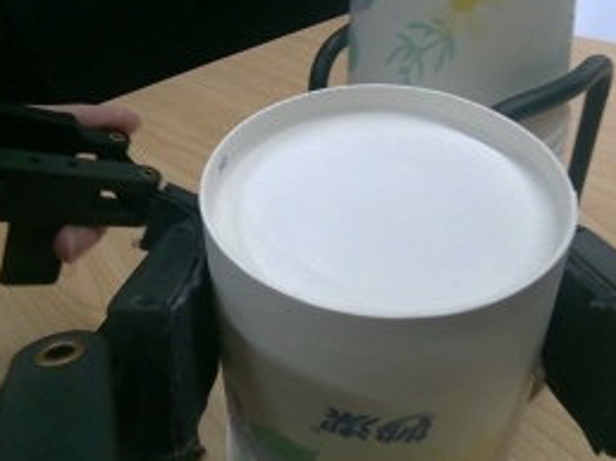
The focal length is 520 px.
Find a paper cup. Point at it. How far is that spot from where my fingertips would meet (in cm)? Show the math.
Where the fingertips would meet: at (369, 249), depth ≈ 11.2 cm
Paper cup: at (387, 201), depth ≈ 7.7 cm
Ahead = object depth - fingertip depth = 7.7 - 11.2 = -3.5 cm
Right of the fingertips ≈ 0.0 cm
Down from the fingertips ≈ -0.9 cm
Distance = √(ahead² + right² + down²) = √((-3.5)² + 0.0² + (-0.9)²) = 3.6 cm
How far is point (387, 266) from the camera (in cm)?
6.9
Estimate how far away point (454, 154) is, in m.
0.08
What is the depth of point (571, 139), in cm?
35.4
